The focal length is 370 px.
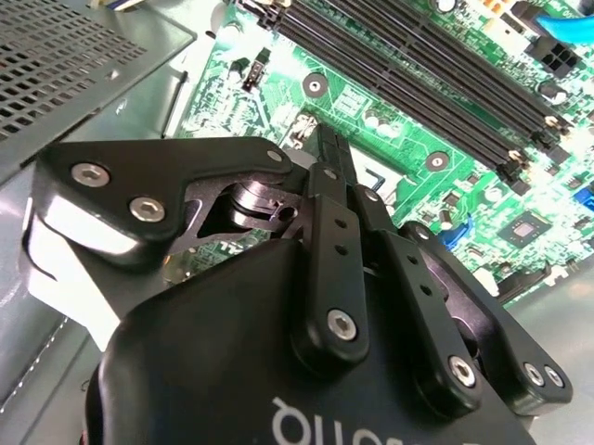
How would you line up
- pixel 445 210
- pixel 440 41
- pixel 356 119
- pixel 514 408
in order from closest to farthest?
1. pixel 514 408
2. pixel 440 41
3. pixel 356 119
4. pixel 445 210

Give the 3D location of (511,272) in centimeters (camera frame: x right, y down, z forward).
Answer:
(14.0, 3.3, 23.6)

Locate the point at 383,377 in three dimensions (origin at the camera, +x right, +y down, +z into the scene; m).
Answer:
(0.018, 0.031, 0.073)

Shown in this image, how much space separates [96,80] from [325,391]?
0.361 ft

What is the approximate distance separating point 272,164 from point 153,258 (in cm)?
5.4

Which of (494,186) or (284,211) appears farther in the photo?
(494,186)

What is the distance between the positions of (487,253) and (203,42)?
203mm

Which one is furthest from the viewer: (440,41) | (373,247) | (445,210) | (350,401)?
(445,210)

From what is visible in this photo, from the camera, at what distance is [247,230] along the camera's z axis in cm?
11.8

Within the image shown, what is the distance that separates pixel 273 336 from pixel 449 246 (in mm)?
167

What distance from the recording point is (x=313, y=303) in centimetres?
7.1

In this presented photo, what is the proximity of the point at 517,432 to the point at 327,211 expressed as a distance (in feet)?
0.22

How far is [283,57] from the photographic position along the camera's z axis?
0.17m

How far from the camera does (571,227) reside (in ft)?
0.69

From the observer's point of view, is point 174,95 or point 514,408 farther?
point 174,95

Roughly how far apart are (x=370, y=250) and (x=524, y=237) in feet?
0.51

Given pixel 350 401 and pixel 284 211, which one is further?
pixel 284 211

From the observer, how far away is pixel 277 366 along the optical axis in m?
0.07

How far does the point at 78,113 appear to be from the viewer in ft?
0.32

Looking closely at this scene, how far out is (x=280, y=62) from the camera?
0.17 metres

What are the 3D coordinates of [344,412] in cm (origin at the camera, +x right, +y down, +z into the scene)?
(0.9, 3.3, 6.3)

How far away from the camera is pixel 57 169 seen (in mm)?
71

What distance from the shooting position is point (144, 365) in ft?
0.18
